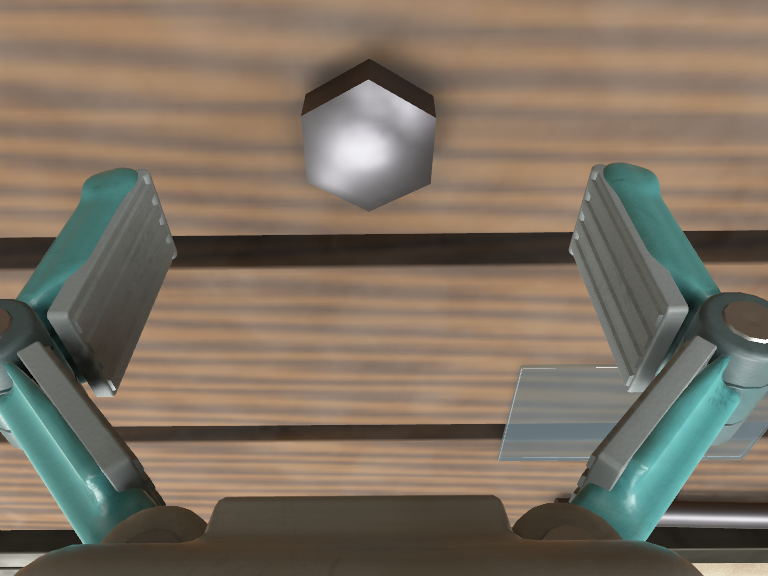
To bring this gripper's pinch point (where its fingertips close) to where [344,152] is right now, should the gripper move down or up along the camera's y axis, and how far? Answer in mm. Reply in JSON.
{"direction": "up", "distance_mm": 27}

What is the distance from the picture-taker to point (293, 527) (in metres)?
0.061

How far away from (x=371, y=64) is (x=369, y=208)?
0.051m

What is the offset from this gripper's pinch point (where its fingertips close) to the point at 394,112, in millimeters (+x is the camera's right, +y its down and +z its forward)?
(6, -38, 52)

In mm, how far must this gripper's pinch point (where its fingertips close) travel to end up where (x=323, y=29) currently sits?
86

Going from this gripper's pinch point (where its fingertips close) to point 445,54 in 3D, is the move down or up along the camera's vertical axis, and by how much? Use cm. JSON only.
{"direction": "up", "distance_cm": 6.0}

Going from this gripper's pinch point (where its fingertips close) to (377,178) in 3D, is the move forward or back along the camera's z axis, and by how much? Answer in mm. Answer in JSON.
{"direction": "forward", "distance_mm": 67}

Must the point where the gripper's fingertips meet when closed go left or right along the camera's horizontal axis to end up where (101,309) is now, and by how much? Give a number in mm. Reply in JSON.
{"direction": "left", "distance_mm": 49}

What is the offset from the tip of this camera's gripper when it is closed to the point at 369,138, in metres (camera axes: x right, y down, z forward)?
(-0.002, -0.031, 0.056)

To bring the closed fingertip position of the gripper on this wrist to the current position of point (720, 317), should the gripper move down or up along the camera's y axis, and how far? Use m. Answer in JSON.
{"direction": "down", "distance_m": 0.023}

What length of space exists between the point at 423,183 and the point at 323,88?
48mm

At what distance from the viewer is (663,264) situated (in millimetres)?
102

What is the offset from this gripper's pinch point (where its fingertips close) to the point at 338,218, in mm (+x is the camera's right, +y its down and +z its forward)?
(-16, -10, 106)

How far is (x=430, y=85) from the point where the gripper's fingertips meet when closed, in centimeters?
8.6

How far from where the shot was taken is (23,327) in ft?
0.302

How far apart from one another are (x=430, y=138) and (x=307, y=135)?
0.042 meters

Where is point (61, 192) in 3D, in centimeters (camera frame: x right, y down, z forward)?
(-13.0, -3.8, 23.2)

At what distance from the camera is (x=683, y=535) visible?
47.1cm

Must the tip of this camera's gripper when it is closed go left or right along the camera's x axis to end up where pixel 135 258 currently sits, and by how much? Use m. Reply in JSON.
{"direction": "left", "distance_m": 0.048}

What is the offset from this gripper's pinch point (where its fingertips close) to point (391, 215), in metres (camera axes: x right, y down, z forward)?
(0.006, -0.012, 0.105)
